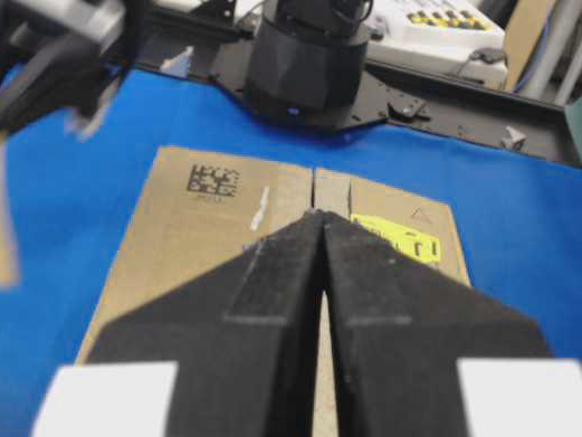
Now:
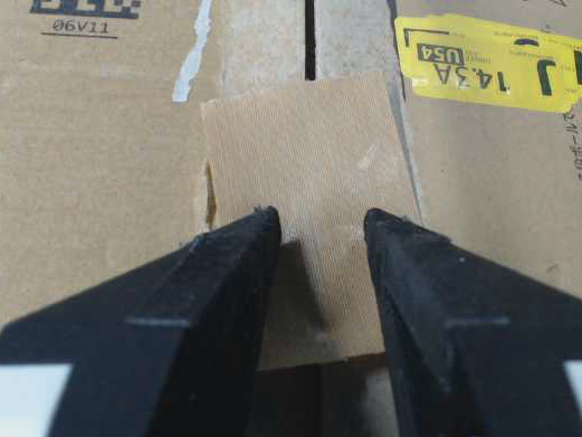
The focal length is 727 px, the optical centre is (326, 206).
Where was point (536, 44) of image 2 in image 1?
[415, 235]
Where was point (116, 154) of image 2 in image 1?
[225, 246]
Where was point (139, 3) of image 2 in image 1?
[235, 191]
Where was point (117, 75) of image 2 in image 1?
[225, 218]
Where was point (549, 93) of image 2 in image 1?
[418, 255]
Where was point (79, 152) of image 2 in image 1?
[209, 243]
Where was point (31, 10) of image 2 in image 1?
[186, 189]
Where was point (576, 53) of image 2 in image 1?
[433, 242]
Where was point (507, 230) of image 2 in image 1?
hidden
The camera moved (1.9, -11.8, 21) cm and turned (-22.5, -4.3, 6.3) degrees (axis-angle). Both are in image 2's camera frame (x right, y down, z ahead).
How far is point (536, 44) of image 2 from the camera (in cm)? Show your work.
Same point in image 1: (415, 235)
Lens distortion: small
Corrected for the turn = (415, 235) rotated by (22.5, 4.3, -6.3) degrees = (466, -77)
Disparity in y = -77 - 44 = -121 px
Pixels from centre = -77 - 206 = -283 px
Depth = (focal length · move down - pixels from centre · move ahead) / disparity = (727 · (-11.8) - (-283) · 21) / (-121) = (-8578.6 - (-5943)) / (-121) = -2635.6 / (-121) = 21.8 cm
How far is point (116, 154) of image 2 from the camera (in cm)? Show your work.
Same point in image 1: (225, 246)
Lens distortion: small
Corrected for the turn = (225, 246) rotated by (22.5, 4.3, -6.3) degrees = (266, -39)
Disparity in y = -39 - 154 = -193 px
Pixels from centre = -39 - 206 = -245 px
Depth = (focal length · move down - pixels from centre · move ahead) / disparity = (727 · (-11.8) - (-245) · 21) / (-193) = (-8578.6 - (-5145)) / (-193) = -3433.6 / (-193) = 17.8 cm
